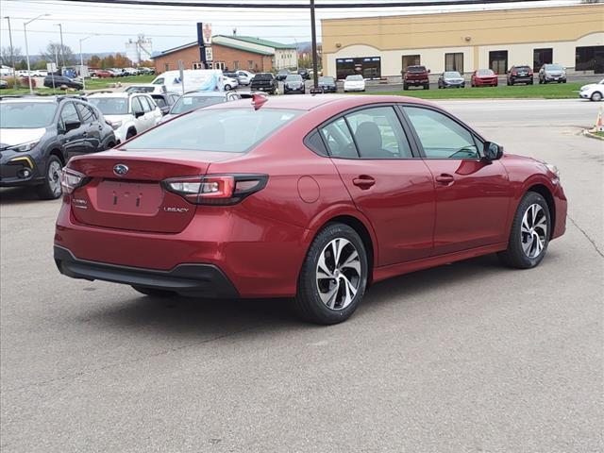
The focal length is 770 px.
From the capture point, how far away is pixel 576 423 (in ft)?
12.7

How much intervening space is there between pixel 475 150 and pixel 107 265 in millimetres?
3346

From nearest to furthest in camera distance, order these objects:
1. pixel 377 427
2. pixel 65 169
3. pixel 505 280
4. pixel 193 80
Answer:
pixel 377 427 < pixel 65 169 < pixel 505 280 < pixel 193 80

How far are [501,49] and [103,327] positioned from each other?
7731cm

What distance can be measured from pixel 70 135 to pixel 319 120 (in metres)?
9.38

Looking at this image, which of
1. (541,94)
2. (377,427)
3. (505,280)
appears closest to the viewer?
(377,427)

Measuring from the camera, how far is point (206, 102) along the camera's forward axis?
69.8 ft

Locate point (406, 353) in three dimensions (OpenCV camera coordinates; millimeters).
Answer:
(665, 810, 4910)

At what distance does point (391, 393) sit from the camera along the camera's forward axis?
427cm

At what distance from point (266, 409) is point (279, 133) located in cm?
208

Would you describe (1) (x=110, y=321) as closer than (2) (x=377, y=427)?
No

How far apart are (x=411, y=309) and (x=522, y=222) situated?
5.74ft

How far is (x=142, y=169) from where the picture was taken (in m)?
5.07

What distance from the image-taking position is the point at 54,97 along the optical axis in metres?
14.5

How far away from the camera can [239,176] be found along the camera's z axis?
193 inches

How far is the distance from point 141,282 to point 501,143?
1692cm

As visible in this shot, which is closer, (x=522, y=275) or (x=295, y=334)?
(x=295, y=334)

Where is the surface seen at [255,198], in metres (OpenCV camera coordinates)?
(-0.30, -0.18, 4.95)

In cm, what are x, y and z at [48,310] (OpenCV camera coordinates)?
(-204, 68, 620)

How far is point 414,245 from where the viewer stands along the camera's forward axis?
19.8 ft

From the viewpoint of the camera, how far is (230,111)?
6148 millimetres

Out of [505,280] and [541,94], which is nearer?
[505,280]

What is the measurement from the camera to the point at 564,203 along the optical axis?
7.62m
